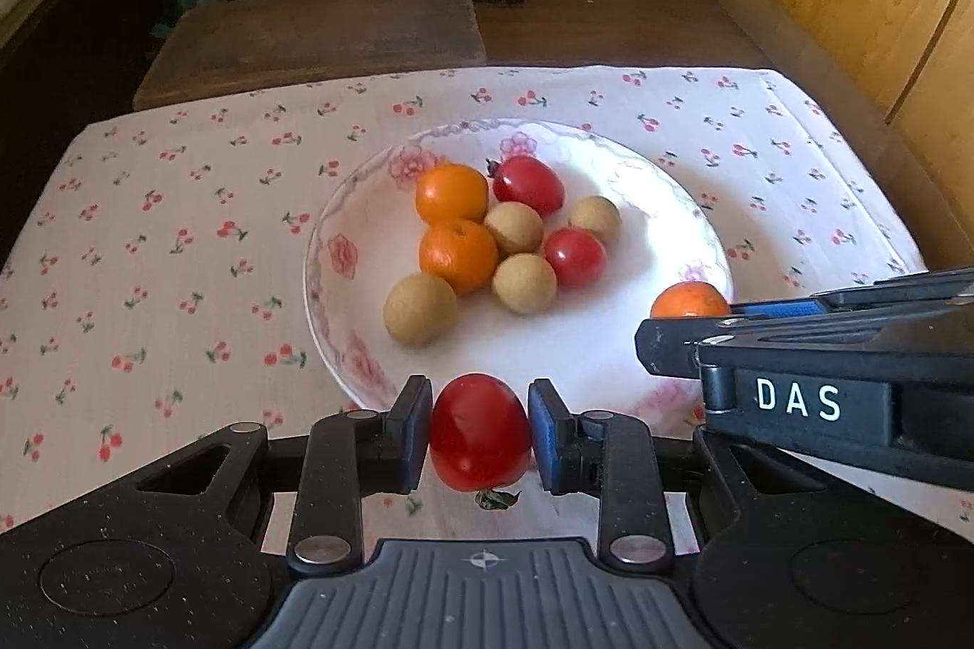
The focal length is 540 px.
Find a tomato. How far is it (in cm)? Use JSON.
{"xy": [479, 441], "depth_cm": 13.5}
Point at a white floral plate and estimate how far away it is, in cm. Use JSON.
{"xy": [335, 285], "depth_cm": 21.7}
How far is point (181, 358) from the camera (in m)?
0.21
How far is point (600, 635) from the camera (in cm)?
4.6
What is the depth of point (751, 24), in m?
0.90
